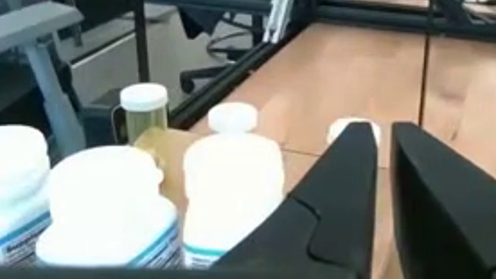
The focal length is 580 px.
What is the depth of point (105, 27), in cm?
240.5
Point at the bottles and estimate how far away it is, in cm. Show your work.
Position in the image: (108, 209)
Edge pixels: (51, 206), (175, 206)
Size in pixels = 175 - 51 = 124 px
Actual size: about 4.6 cm
Distance = focal length * actual size / size in pixels = 580 * 4.6 / 124 = 21.5 cm
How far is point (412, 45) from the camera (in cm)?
76.4
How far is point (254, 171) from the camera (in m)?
0.235
